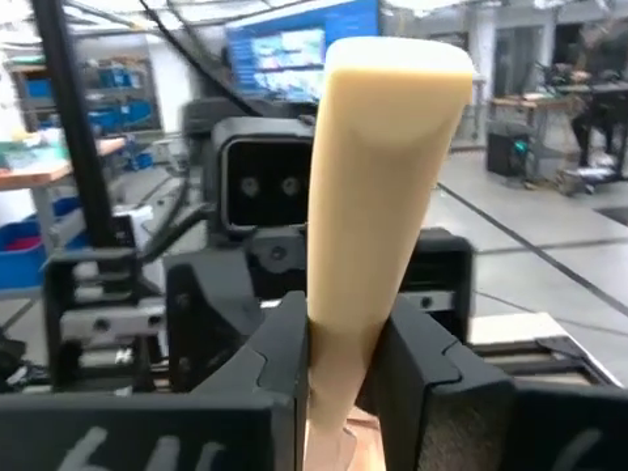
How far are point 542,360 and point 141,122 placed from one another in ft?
18.248

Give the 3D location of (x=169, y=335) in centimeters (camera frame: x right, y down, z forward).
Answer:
(-5.9, 4.1, 16.9)

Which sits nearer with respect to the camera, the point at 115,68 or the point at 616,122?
the point at 616,122

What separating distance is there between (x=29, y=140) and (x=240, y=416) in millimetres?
2794

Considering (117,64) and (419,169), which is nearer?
(419,169)

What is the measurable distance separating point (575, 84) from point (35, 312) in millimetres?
5442

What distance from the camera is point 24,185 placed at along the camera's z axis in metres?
1.943

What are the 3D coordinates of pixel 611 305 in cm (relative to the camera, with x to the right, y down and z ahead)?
(168.0, 39.7, 248.4)

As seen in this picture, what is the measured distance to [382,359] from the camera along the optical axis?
8.6 centimetres

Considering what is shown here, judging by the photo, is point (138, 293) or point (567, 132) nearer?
point (138, 293)

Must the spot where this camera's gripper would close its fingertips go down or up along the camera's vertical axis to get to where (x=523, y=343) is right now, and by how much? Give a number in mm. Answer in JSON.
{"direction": "down", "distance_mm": 177}

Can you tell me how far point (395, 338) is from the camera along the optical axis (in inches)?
3.16

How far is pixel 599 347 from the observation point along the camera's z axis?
6.986ft

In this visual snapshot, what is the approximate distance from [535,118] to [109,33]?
16.892 ft

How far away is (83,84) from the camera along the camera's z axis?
0.533 m

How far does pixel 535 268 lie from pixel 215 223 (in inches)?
125.92

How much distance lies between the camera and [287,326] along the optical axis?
0.274 ft

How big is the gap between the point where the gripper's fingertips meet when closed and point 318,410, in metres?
0.026

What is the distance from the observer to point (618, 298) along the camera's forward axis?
253.9 cm

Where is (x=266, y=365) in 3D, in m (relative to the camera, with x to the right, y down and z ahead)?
(-0.008, 0.021, 0.067)

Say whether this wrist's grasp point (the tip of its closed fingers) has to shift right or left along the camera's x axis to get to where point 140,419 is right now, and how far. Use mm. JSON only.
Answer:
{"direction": "left", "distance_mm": 18}

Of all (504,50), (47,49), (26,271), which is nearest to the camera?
(47,49)

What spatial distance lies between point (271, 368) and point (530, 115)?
5.771 meters

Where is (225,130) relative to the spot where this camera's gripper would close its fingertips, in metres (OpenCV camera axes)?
(-0.043, -0.067, 0.079)

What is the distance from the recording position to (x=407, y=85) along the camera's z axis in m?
0.054

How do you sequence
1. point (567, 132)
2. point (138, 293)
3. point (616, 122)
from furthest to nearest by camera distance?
1. point (567, 132)
2. point (616, 122)
3. point (138, 293)

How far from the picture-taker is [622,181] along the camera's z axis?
4.551m
